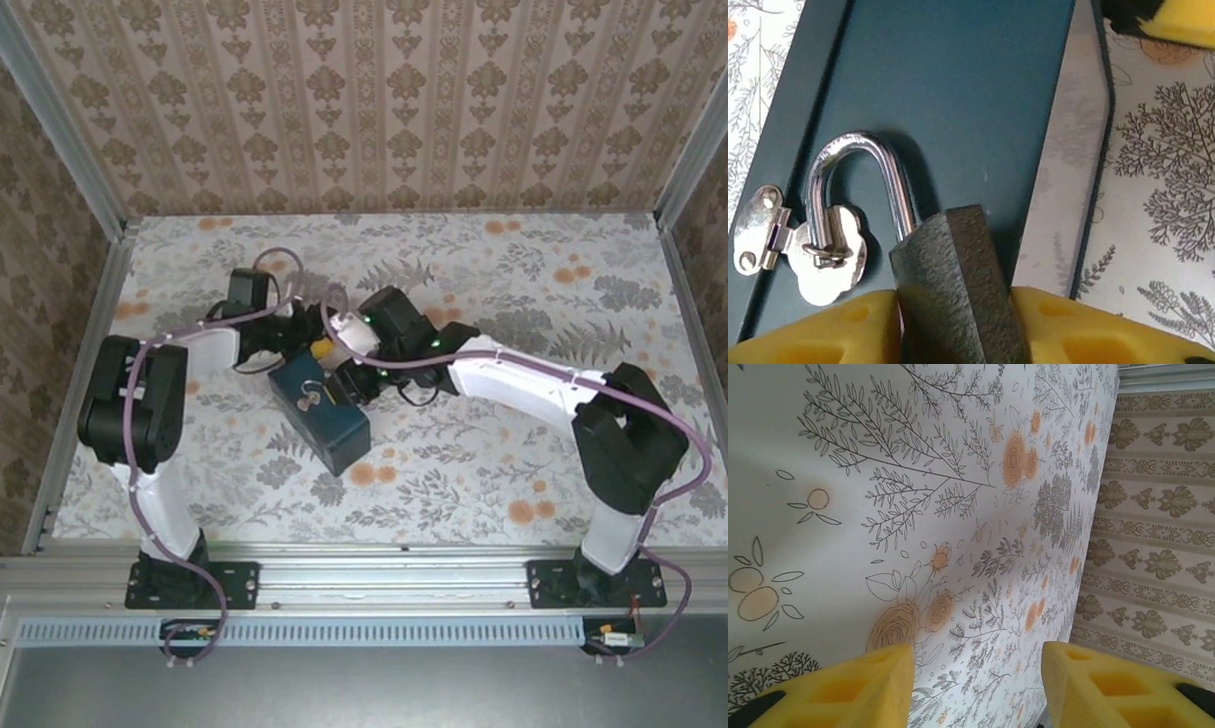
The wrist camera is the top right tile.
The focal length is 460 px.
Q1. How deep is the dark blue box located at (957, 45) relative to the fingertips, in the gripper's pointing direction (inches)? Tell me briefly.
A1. About 1.5 inches, forward only.

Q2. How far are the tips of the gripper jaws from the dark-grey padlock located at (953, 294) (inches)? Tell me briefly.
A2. 0.9 inches from the fingertips.

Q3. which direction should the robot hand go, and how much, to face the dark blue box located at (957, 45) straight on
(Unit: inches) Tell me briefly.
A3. About 0.0 inches to the right and 1.8 inches up.

